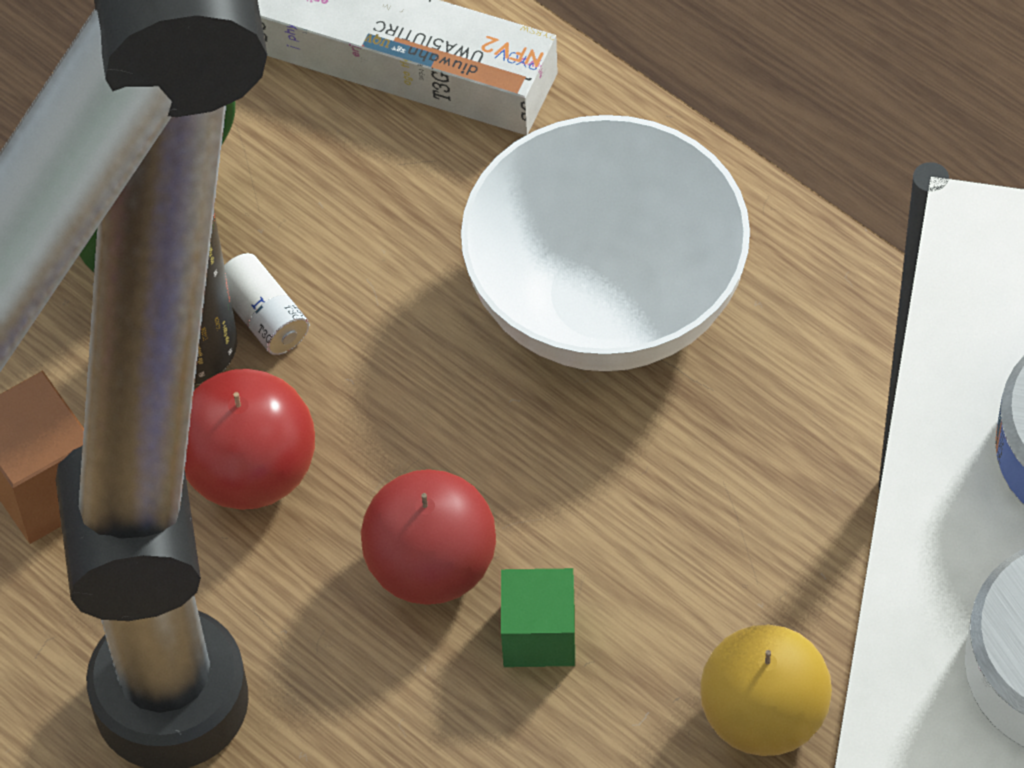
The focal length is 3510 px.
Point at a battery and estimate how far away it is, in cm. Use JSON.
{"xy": [264, 305], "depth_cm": 179.9}
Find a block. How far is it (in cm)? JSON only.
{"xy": [538, 617], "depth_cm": 168.7}
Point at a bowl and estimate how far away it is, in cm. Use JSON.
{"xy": [605, 241], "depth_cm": 183.8}
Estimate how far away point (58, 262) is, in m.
1.271
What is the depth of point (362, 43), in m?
1.873
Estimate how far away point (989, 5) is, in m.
3.055
